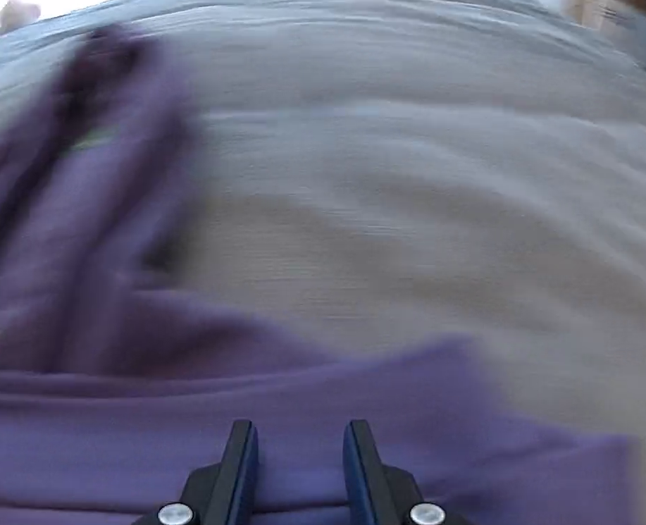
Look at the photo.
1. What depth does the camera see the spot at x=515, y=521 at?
roughly 10.6 cm
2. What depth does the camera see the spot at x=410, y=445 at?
roughly 12.8 cm
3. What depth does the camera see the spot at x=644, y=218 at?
roughly 22.2 cm
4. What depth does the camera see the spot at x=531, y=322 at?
roughly 16.4 cm
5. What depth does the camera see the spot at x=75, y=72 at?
roughly 25.4 cm
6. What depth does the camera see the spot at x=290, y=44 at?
roughly 37.6 cm
